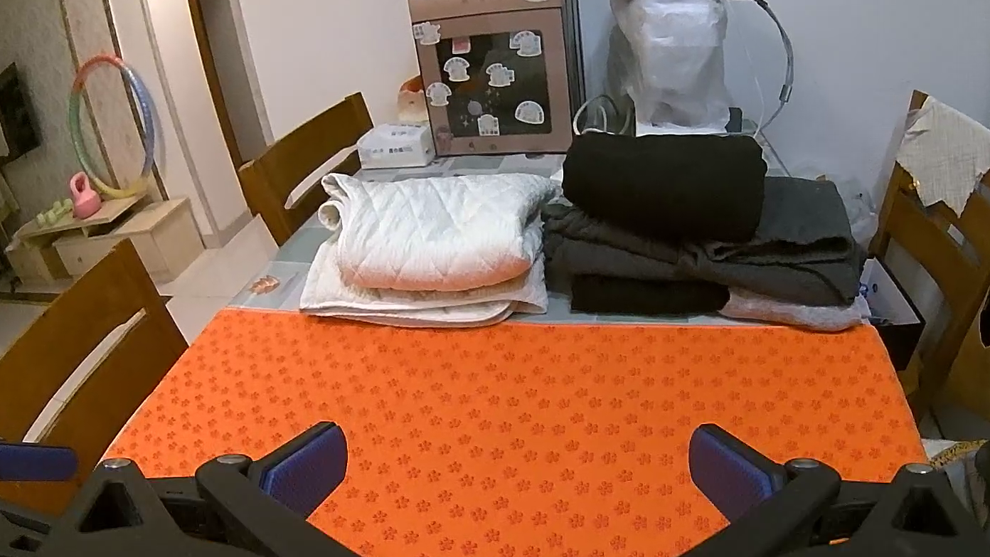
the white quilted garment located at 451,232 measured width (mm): 217
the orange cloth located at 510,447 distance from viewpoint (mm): 434
